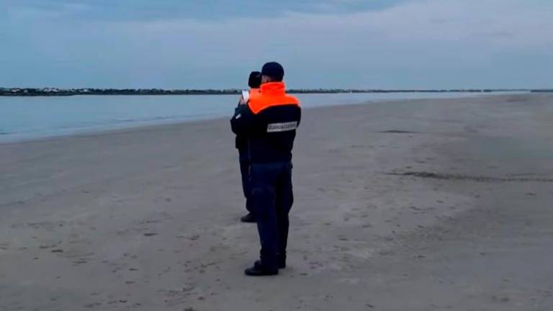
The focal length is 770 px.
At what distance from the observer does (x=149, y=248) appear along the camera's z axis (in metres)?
7.41

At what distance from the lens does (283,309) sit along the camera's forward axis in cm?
548

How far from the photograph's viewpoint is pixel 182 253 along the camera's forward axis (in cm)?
716

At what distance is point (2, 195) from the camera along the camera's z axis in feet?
36.4

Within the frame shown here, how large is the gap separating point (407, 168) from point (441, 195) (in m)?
2.85

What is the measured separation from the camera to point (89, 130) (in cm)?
2841

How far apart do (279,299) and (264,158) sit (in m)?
1.25

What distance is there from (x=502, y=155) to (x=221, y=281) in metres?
10.8

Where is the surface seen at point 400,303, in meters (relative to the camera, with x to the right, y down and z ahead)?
(0.90, 1.07, 5.58)

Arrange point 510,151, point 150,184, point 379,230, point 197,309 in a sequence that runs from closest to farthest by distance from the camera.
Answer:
point 197,309
point 379,230
point 150,184
point 510,151

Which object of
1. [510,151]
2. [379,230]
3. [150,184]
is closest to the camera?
[379,230]

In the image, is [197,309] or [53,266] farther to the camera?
[53,266]

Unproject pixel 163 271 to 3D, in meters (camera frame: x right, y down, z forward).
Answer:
(-0.96, 0.98, 6.55)

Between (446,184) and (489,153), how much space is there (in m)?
4.96

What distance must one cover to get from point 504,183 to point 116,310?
25.2ft

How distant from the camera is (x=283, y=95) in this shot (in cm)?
639

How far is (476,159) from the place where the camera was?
593 inches

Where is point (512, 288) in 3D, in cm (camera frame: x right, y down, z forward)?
(181, 102, 591)

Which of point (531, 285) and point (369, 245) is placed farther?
point (369, 245)

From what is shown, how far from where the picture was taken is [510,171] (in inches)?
514

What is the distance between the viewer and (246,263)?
270 inches

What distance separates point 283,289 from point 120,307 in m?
1.28
